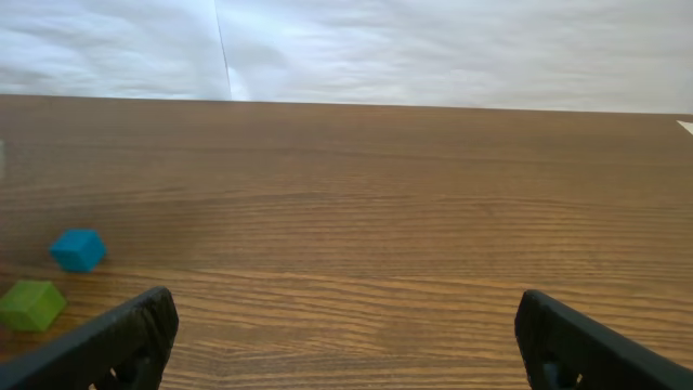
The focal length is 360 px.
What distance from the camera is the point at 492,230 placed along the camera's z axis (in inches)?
14.30

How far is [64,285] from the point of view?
0.301m

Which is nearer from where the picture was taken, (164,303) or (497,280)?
(164,303)

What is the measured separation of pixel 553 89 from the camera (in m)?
0.585

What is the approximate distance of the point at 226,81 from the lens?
60.8cm

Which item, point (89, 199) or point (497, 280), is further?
point (89, 199)

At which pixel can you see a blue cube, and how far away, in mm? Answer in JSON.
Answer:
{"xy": [79, 249], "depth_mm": 302}

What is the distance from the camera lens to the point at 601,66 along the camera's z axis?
560 millimetres

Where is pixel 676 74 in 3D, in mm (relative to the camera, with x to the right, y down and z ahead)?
(527, -198, 562)

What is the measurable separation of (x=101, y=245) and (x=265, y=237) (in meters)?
0.149

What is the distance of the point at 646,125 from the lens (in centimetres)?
56.3

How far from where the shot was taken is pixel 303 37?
55.9cm

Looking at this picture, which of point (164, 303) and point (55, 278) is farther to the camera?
point (55, 278)

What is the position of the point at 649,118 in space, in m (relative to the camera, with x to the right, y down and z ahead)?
(0.503, -0.132, 0.582)

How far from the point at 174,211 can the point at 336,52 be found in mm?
355

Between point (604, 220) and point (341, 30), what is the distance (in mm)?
438

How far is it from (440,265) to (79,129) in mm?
554

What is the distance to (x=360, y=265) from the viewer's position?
32.4cm
